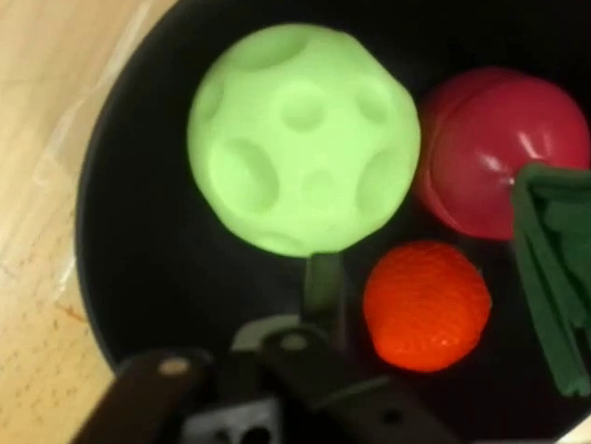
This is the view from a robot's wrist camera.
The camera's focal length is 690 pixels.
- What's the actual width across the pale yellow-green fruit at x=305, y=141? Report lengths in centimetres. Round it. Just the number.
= 6
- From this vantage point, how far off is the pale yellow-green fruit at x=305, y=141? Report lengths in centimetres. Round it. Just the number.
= 17
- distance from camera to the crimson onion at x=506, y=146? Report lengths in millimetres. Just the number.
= 187
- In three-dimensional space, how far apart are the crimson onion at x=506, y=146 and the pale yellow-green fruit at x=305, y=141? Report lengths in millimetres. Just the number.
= 55
